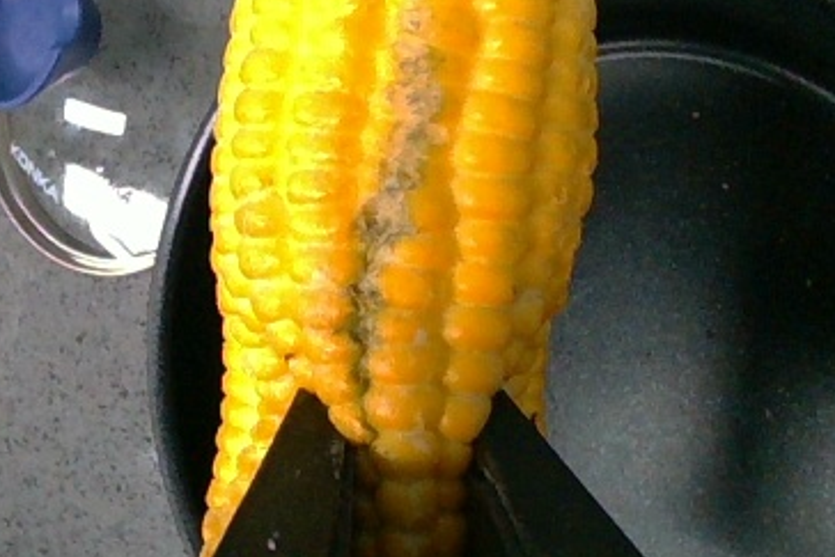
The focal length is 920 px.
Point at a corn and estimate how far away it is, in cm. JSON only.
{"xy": [402, 166], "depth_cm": 8.6}
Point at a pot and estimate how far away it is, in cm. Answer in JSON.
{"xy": [790, 374], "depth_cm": 20.6}
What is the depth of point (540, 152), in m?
0.089
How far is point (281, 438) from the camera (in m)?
0.083
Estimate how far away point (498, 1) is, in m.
0.087
